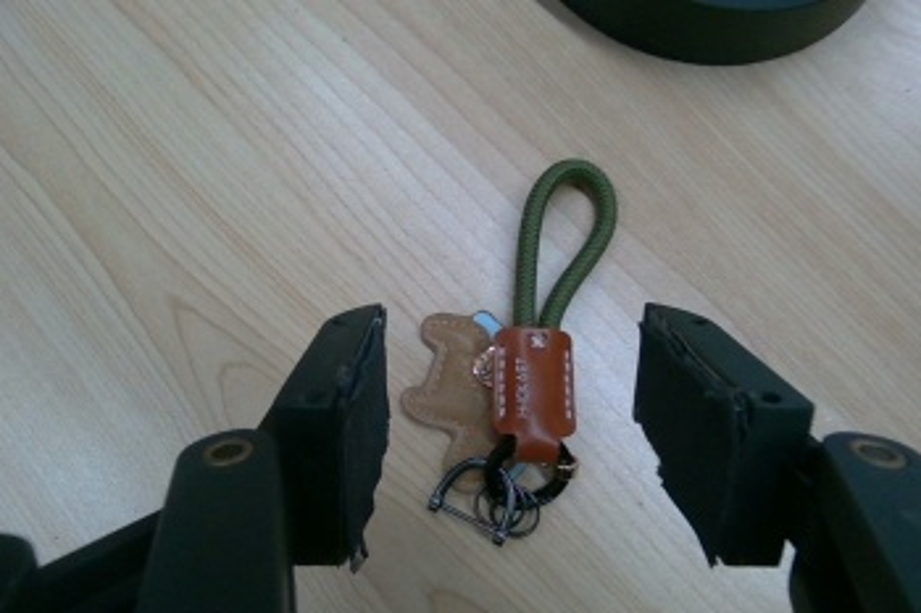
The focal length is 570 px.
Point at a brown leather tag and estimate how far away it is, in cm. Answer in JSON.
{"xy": [532, 361], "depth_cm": 17.2}
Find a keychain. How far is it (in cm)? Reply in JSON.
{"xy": [496, 395], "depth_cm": 17.2}
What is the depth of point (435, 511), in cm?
17.6
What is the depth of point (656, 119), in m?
0.211
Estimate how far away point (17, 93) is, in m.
0.214
